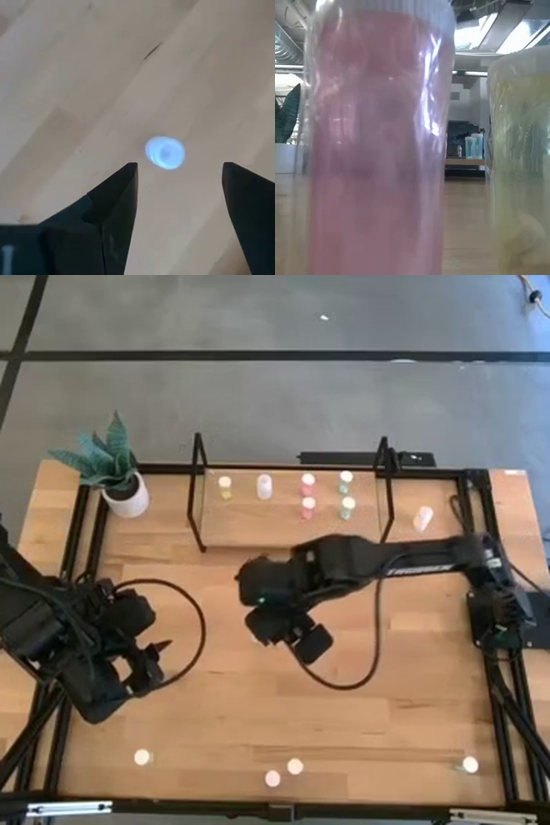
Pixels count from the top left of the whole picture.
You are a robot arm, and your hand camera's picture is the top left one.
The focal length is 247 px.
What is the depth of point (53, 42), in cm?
28.0
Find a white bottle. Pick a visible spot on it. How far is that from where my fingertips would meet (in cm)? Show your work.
Where the fingertips would meet: pixel (177, 177), depth ≈ 10.9 cm
White bottle: pixel (166, 154), depth ≈ 28.4 cm
Ahead = object depth - fingertip depth = 28.4 - 10.9 = 17.5 cm
Right of the fingertips ≈ 0.4 cm
Down from the fingertips ≈ 0.3 cm
Distance = sqrt(ahead^2 + right^2 + down^2) = sqrt(17.5^2 + 0.4^2 + 0.3^2) = 17.5 cm
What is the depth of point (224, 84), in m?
0.319
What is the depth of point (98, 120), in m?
0.291
